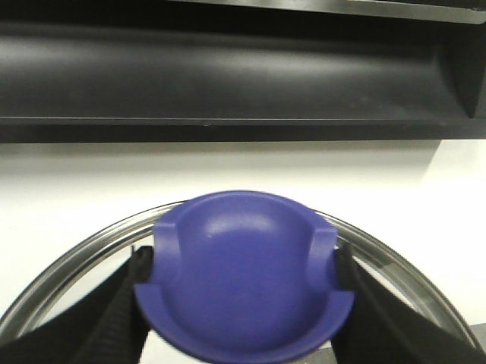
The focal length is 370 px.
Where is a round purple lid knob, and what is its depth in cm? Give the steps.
Pixel: (241, 290)
Endpoints: (149, 277), (336, 277)
Apparent size = 336 - 149 = 187 px
Physical size: about 5.4 cm
Distance = focal length * physical size / apparent size = 370 * 5.4 / 187 = 10.7 cm
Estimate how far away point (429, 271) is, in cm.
52.8
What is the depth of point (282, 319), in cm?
10.5
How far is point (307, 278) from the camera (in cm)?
11.4
